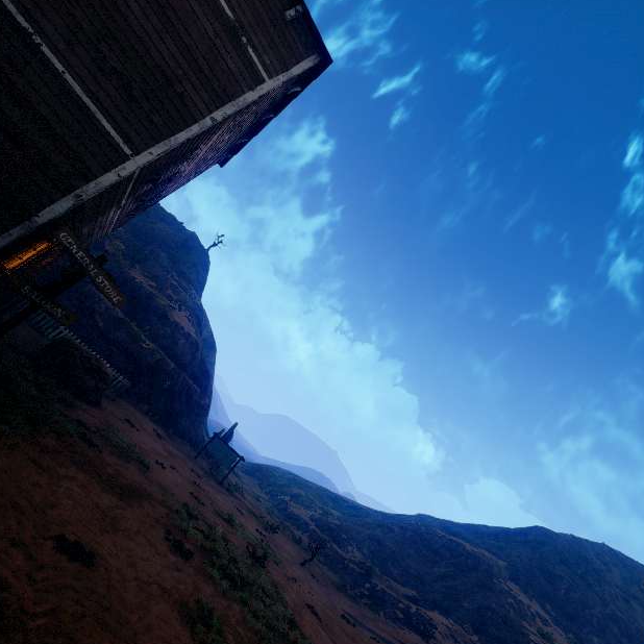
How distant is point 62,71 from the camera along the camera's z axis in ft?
19.7

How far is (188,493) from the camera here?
1258 centimetres

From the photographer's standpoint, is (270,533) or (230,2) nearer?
(230,2)

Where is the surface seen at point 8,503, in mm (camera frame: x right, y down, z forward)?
(-4180, 2432, 4387)

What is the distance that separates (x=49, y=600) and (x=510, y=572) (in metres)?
45.6

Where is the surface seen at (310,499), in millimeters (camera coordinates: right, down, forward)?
(-1813, 26545, 49310)

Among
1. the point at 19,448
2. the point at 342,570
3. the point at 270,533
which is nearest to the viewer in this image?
the point at 19,448

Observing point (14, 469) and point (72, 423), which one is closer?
point (14, 469)

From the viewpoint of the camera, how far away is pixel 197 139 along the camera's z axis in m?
8.19

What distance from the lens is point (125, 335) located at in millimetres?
22353

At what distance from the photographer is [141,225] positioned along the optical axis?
42.6 metres

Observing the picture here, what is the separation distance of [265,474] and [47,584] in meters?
53.9

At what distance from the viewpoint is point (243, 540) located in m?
13.1

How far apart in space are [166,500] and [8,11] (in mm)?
11258

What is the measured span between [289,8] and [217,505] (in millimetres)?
18054

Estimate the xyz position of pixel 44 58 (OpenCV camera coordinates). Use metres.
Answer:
(-4.85, -4.58, 5.85)

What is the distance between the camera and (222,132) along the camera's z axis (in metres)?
9.56

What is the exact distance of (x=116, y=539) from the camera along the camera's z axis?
5824 millimetres

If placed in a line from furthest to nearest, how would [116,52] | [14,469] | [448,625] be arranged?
[448,625] → [116,52] → [14,469]

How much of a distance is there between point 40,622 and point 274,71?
35.4ft

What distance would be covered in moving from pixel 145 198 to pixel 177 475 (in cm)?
1078

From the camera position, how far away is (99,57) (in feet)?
20.8

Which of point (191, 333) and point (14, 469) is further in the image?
point (191, 333)
